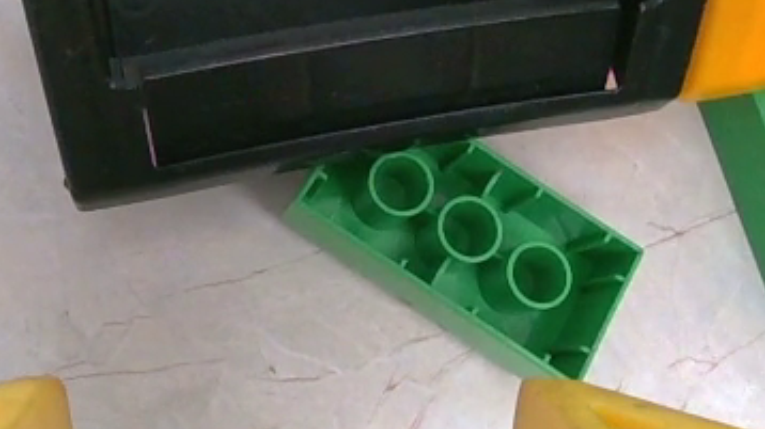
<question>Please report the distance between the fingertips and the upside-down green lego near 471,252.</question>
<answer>3.3 in from the fingertips.</answer>
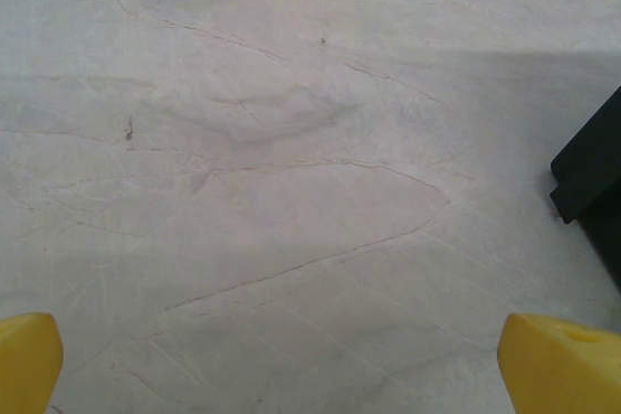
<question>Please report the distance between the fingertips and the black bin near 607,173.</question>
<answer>5.3 in from the fingertips.</answer>
